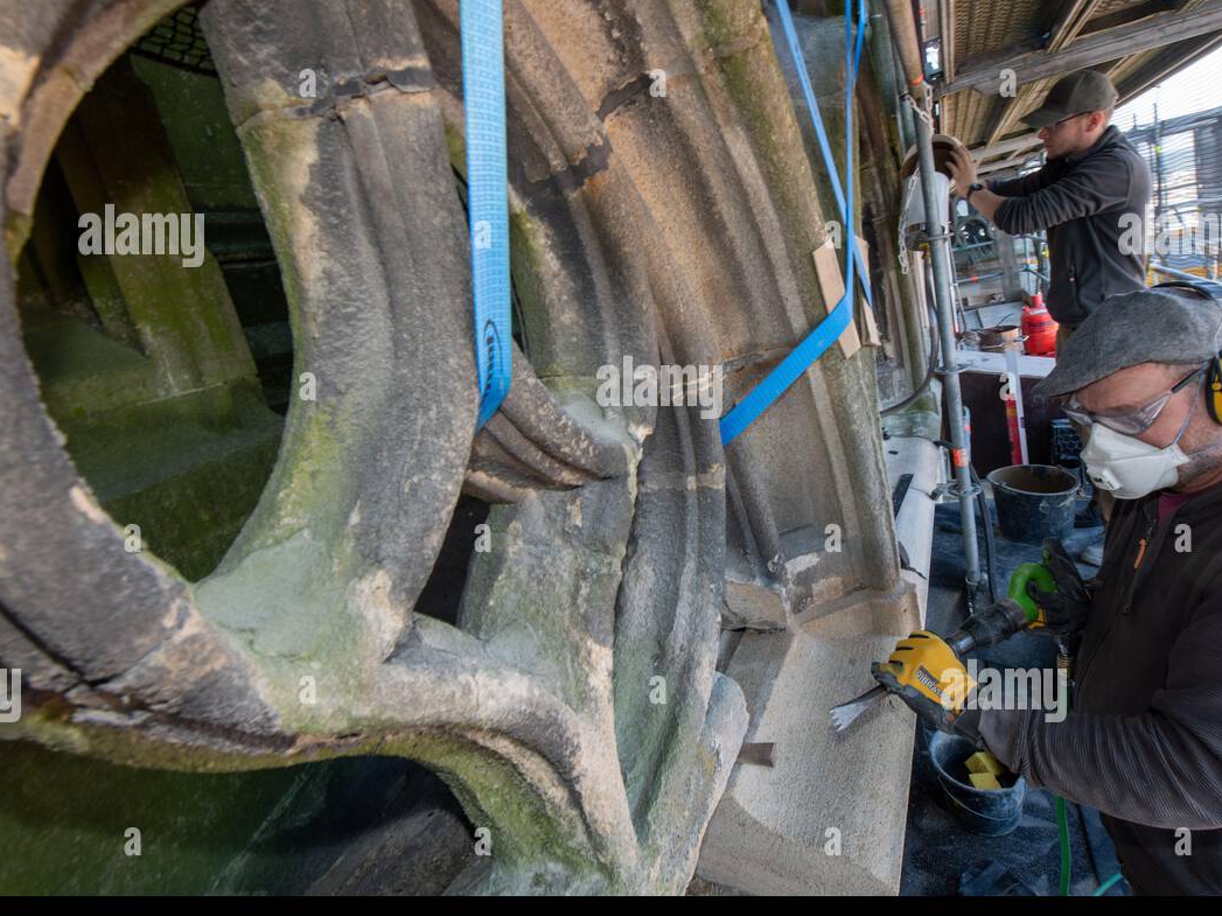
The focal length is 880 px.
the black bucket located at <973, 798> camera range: 1.49m
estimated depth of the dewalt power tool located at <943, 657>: 1.18m
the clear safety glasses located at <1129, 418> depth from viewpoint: 1.03m
